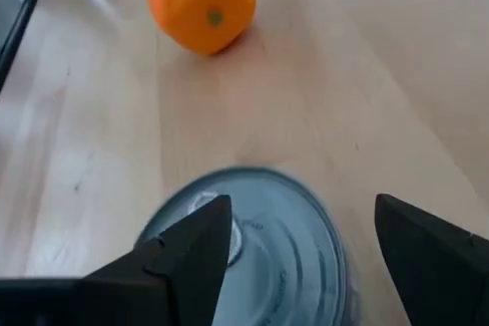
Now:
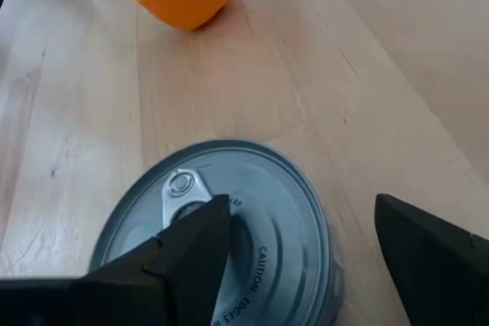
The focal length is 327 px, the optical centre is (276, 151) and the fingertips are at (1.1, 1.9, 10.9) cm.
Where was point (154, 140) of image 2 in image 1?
[174, 162]
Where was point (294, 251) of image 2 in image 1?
[312, 274]
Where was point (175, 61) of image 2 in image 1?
[195, 85]
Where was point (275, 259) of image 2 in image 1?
[295, 282]
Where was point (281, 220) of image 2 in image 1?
[300, 244]
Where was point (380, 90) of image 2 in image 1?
[388, 117]
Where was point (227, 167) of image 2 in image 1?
[248, 192]
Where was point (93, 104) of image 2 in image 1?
[116, 124]
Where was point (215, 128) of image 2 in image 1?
[232, 151]
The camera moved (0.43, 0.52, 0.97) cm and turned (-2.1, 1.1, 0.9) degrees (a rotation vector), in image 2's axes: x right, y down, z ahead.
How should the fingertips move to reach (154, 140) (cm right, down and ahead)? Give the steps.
In image 1: (174, 162)
Lens distortion: small
Without the rotation = (174, 162) rotated by (2.1, -1.1, -0.9) degrees = (167, 152)
Parallax in x = 167 - 154 = 13 px
Pixels from centre = 167 - 276 = -109 px
Depth = (focal length * move right - pixels from centre * move ahead) / parallax = (327 * 0.43 - (-109) * 0.97) / 13 = (140.61 - (-105.73)) / 13 = 246.34 / 13 = 18.9 cm
Right of the camera = (x - centre x) * depth / focal length = (154 - 276) * 18.9 / 327 = -7.1 cm
Down from the camera = (y - centre y) * depth / focal length = (140 - 151) * 18.9 / 327 = -0.6 cm
Offset = (right, down, depth) - fingertips = (-7.1, -0.6, 18.9) - (1.1, 1.9, 10.9) = (-8.2, -2.5, 8.0) cm
Would the fingertips close on that exact spot? no
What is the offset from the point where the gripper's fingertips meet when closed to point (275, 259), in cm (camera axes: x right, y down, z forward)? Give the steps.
In image 1: (295, 282)
Lens distortion: small, but the parallax is too slight for a reliable depth
Estimated depth ~ 10.0 cm
Right of the camera = (x - centre x) * depth / focal length = (275 - 276) * 10.0 / 327 = 0.0 cm
Down from the camera = (y - centre y) * depth / focal length = (259 - 151) * 10.0 / 327 = 3.3 cm
Offset = (right, down, depth) - fingertips = (0.0, 3.3, 10.0) - (1.1, 1.9, 10.9) = (-1.1, 1.4, -0.9) cm
Would the fingertips close on that exact spot? maybe
